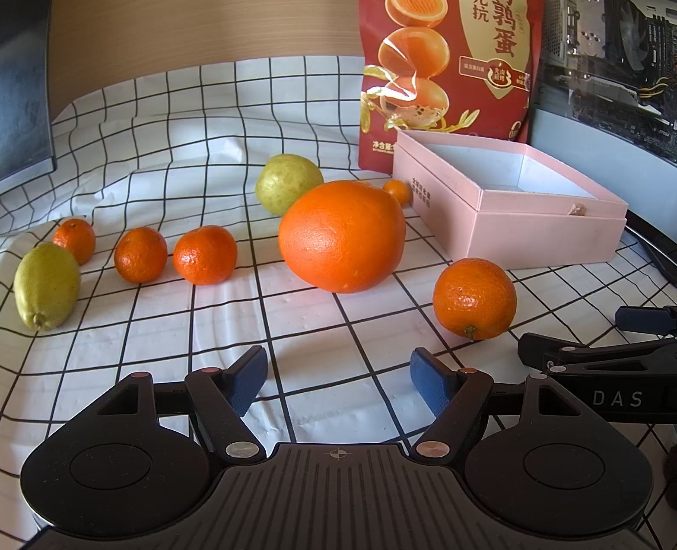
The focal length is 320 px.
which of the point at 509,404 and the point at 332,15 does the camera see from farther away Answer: the point at 332,15
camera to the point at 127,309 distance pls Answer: 19.4 centimeters
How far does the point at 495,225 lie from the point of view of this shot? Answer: 20.8 centimeters
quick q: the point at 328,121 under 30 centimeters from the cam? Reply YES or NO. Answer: NO
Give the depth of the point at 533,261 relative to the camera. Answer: 23.4 centimeters
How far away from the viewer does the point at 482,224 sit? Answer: 20.7 centimeters
